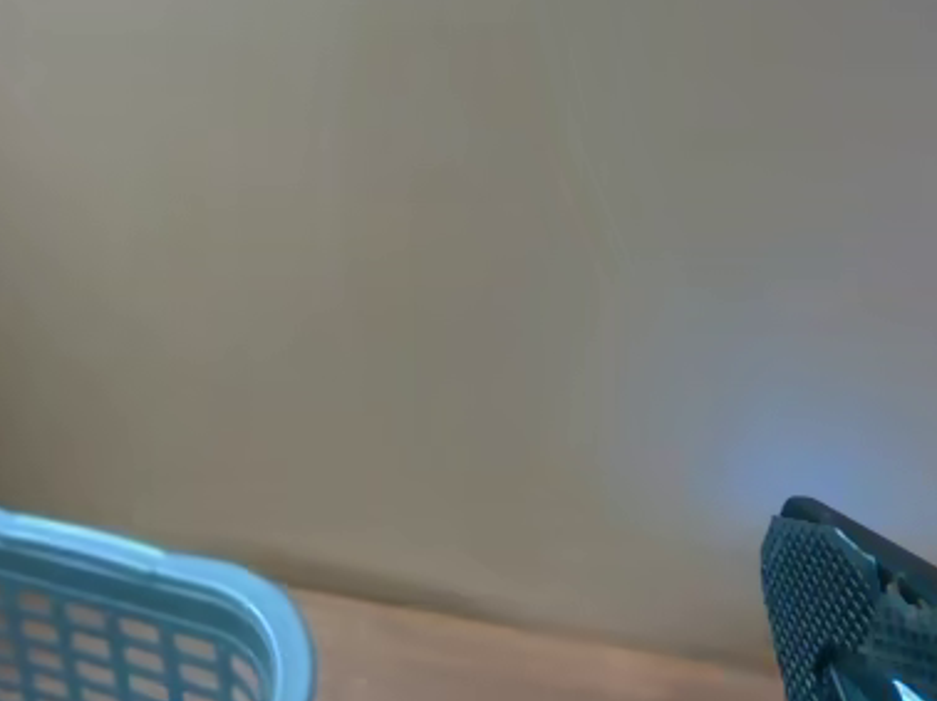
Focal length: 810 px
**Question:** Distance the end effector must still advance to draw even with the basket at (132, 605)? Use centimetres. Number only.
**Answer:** 24.4

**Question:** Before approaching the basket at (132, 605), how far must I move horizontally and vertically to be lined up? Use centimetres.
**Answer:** 13.2 left / 29.8 down

